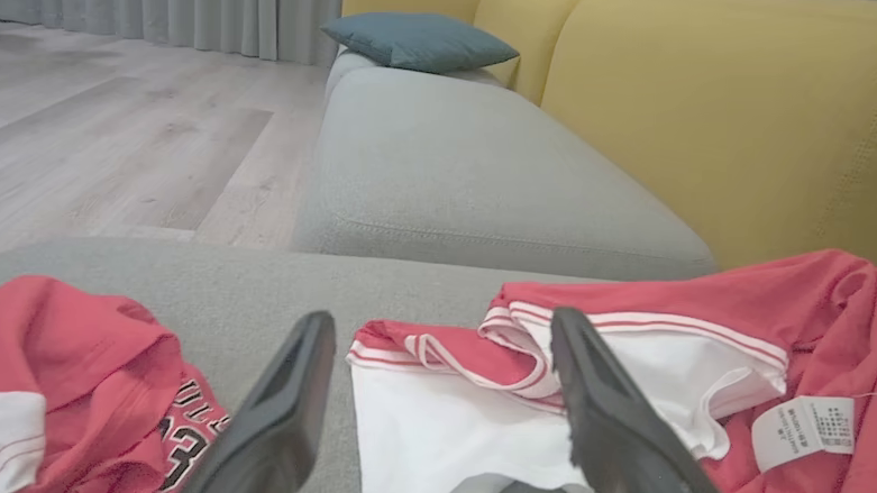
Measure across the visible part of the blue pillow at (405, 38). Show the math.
Physical size ≈ 65.3 cm
Edge pixels: (321, 27), (518, 55)
Size in the image = √((518 - 321)² + (55 - 27)²) = 199 px
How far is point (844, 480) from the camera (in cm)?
22.8
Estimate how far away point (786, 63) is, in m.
0.718
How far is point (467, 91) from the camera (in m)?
1.382
